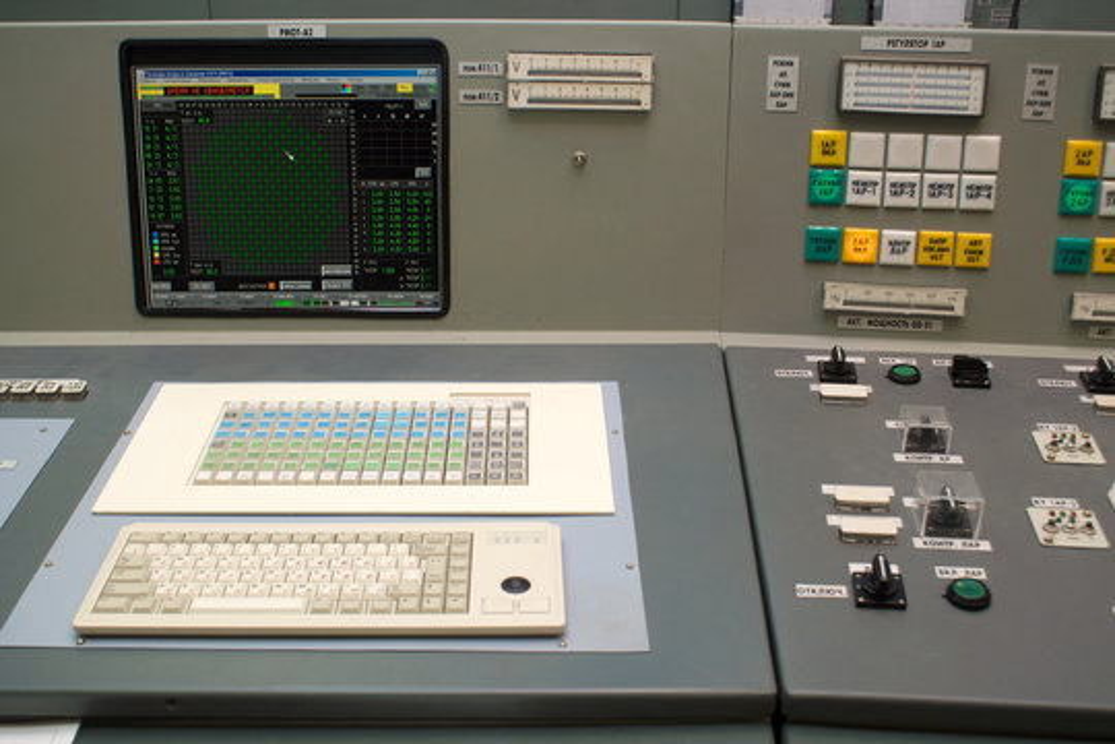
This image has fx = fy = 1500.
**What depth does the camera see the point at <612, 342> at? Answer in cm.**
Approx. 149.1 centimetres.

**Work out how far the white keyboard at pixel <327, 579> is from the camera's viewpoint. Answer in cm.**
Approx. 117.4 centimetres.

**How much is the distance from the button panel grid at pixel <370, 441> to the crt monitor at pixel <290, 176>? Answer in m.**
Approx. 0.317 metres.

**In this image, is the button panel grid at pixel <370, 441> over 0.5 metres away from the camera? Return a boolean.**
True

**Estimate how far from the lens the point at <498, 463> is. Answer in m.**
Approx. 1.298 metres.

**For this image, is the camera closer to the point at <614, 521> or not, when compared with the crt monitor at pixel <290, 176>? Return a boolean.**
True

